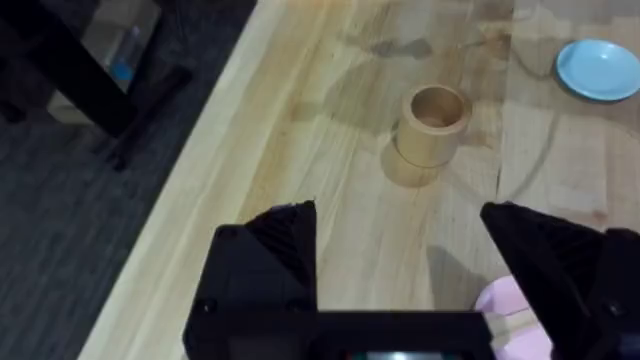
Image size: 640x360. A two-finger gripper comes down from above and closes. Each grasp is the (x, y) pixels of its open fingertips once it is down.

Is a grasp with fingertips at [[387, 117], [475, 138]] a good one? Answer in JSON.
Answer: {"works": true}

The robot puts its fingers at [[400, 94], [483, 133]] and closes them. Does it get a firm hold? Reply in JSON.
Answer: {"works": true}

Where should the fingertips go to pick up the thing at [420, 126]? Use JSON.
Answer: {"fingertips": [[388, 117], [474, 139]]}

